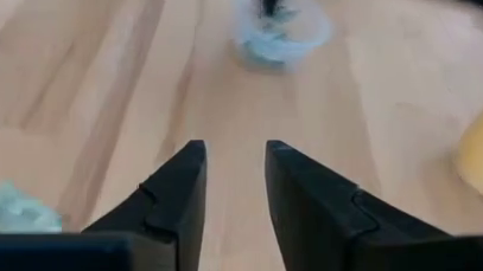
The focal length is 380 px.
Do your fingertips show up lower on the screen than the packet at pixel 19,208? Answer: No.
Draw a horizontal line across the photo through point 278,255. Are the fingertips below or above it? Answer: The fingertips appear above point 278,255 in the photo.
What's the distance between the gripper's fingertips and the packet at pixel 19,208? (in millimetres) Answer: The straight-line distance between the gripper tips and the packet at pixel 19,208 is 204mm.
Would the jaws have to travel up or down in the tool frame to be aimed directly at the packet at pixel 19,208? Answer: To aim directly at the packet at pixel 19,208, the end effector must shift, in its own frame, down.
